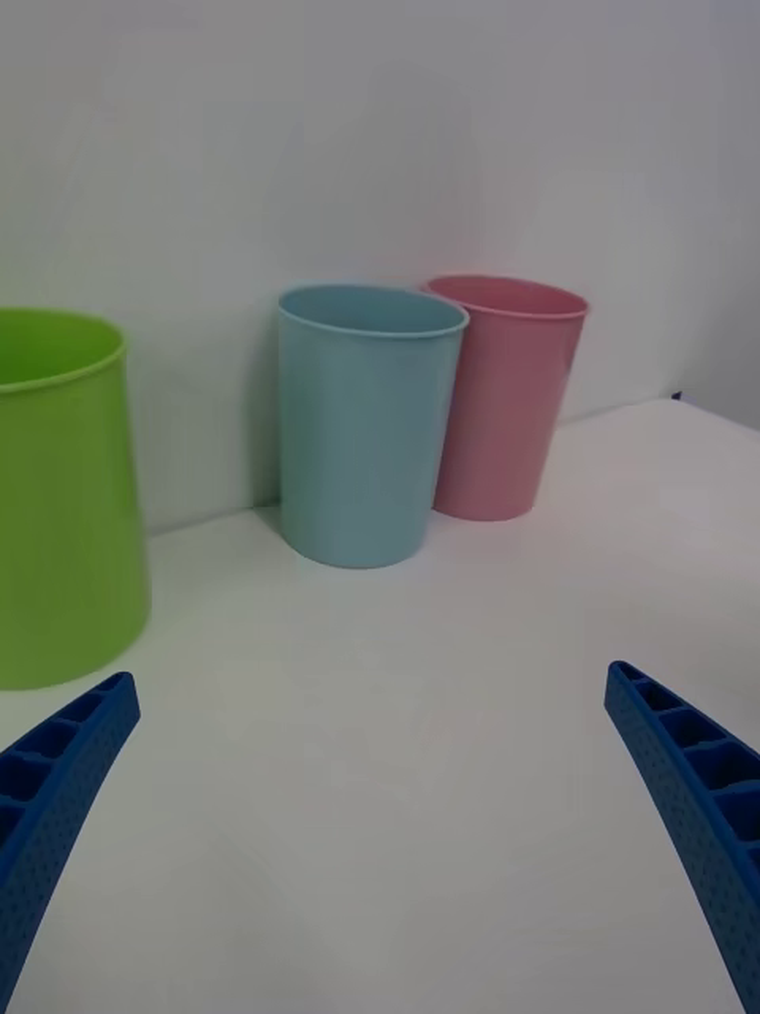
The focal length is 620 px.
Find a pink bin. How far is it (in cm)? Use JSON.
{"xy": [504, 398], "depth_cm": 60.1}
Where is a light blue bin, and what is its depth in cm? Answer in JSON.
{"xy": [366, 428], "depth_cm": 51.2}
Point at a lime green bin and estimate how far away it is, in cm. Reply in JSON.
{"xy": [57, 493], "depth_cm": 37.8}
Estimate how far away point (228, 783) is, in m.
0.387
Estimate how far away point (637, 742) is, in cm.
13.1
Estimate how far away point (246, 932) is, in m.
0.316
